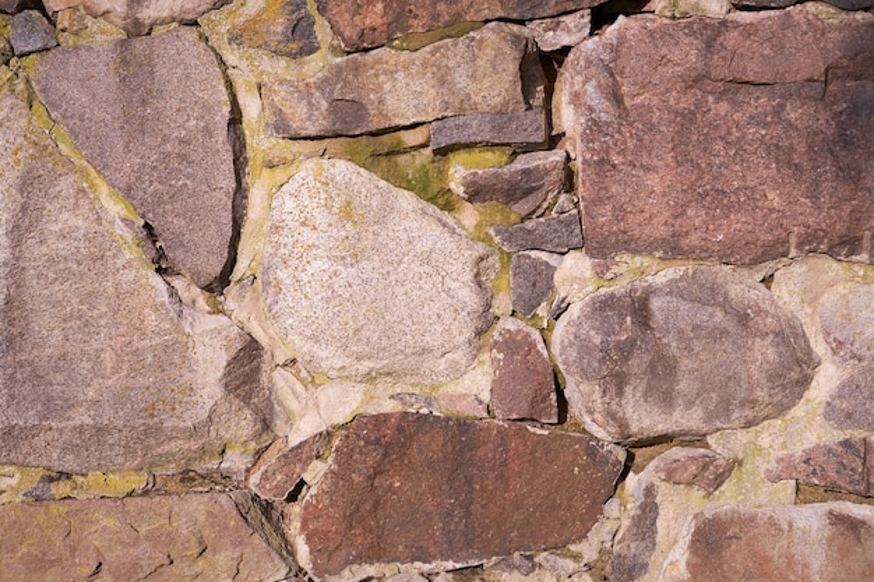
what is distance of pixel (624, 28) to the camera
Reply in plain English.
It's about 1.3 m away.
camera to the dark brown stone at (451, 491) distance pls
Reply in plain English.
That's 1.4 m.
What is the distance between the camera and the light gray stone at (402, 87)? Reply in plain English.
1.3 m, roughly.
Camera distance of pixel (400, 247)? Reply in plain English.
1.4 m.
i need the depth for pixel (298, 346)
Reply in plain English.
About 1.4 m from the camera.
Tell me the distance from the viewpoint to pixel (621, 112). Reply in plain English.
Approximately 1.3 m.
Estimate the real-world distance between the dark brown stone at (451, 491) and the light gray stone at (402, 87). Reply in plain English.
It comes to 0.5 m.
